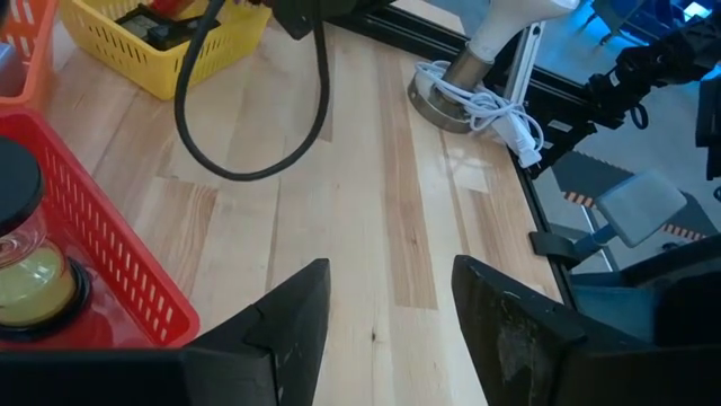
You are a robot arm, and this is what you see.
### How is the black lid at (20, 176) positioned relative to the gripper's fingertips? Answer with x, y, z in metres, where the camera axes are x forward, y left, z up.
0.017, 0.130, 0.030

